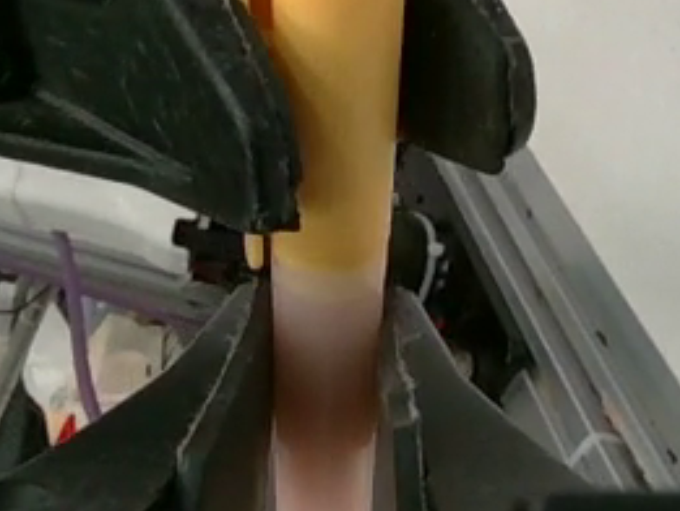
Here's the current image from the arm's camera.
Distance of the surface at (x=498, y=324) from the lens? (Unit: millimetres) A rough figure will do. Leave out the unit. 510
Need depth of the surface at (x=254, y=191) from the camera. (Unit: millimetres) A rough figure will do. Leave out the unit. 100
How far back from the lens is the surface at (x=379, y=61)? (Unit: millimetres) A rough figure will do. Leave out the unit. 109
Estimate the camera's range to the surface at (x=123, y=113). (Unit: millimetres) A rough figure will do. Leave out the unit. 126
